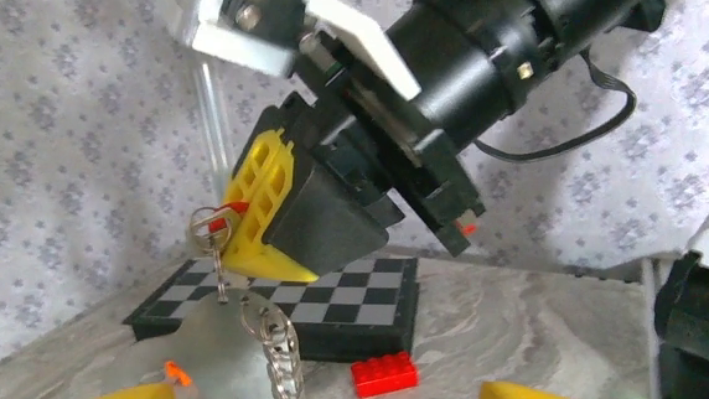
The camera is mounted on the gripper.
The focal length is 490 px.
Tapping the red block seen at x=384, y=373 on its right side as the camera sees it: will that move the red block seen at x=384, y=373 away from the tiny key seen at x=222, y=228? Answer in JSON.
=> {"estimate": "no"}
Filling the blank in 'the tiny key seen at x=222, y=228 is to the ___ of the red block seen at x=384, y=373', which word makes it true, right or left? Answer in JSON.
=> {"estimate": "left"}
